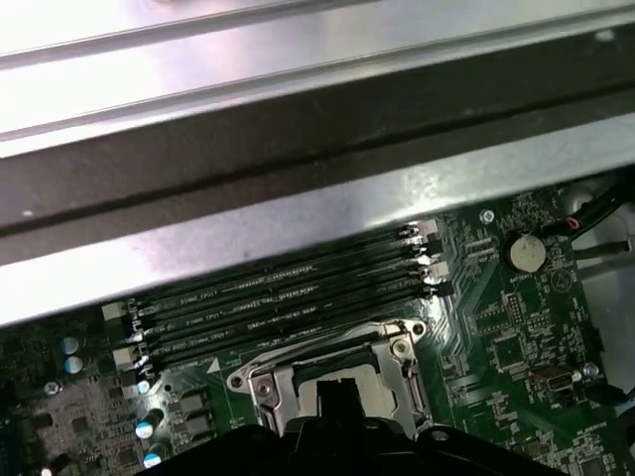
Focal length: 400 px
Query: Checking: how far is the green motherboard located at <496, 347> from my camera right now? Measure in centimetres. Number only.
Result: 20.6
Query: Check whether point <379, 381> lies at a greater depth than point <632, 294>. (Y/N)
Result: N
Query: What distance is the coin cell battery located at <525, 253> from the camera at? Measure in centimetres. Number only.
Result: 20.3
